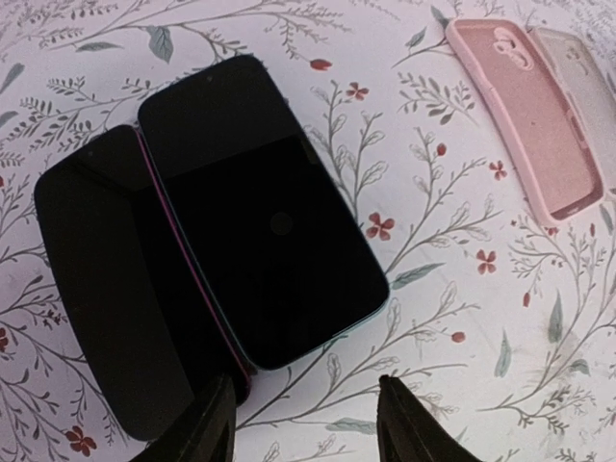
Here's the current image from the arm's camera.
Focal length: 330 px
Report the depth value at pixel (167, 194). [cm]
about 14.1 centimeters
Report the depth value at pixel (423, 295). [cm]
about 14.8 centimeters
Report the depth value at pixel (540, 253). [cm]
about 15.7 centimeters
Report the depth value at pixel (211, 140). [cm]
about 14.7 centimeters
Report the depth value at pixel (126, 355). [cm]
about 12.7 centimeters
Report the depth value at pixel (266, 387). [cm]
about 13.5 centimeters
